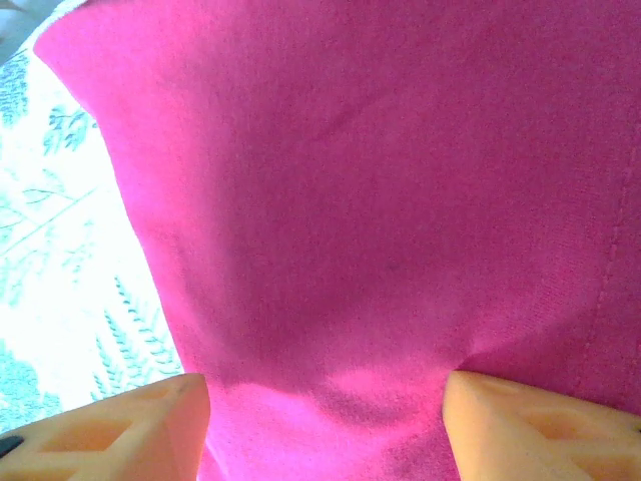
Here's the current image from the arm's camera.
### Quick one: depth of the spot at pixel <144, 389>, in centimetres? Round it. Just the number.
8

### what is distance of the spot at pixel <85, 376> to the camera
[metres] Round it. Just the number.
0.20

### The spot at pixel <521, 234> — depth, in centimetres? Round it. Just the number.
8

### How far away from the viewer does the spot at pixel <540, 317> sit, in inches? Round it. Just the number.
3

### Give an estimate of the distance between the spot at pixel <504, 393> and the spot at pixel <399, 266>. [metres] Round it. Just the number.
0.04

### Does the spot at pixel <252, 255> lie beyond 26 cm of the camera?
Nope.

